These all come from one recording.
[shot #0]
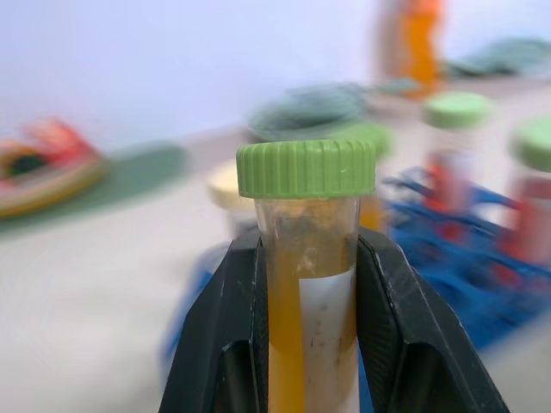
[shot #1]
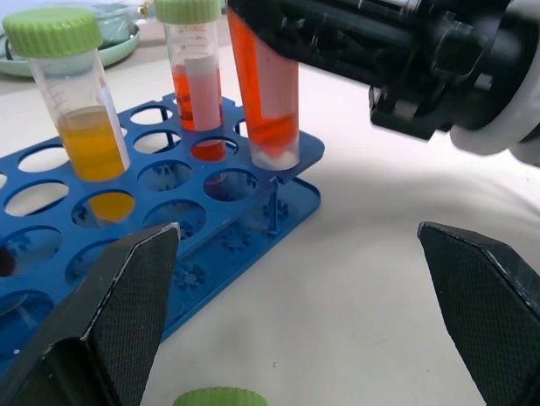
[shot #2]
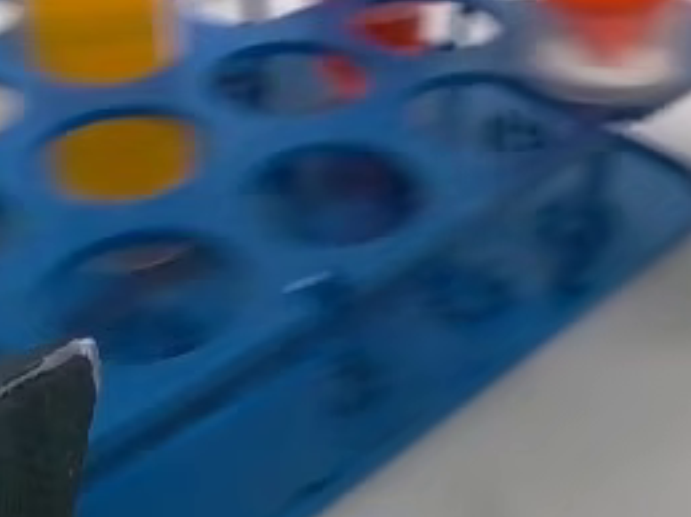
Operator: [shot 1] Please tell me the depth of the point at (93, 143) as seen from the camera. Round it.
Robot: 0.16 meters, roughly.
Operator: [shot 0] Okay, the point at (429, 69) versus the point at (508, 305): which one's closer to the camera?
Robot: The point at (508, 305) is closer.
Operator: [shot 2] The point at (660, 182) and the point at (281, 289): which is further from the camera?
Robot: The more distant is the point at (660, 182).
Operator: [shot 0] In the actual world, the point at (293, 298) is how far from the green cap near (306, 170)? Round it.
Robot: About 0.03 meters.
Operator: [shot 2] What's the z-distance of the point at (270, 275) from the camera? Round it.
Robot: Around 0.15 meters.
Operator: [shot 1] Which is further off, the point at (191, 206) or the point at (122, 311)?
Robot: The point at (191, 206), I'd say.
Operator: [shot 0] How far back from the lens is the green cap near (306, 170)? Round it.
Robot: That's 0.07 meters.
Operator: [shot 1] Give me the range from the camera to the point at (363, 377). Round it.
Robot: 0.14 meters, roughly.
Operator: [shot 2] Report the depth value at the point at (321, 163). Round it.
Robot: Looks like 0.18 meters.
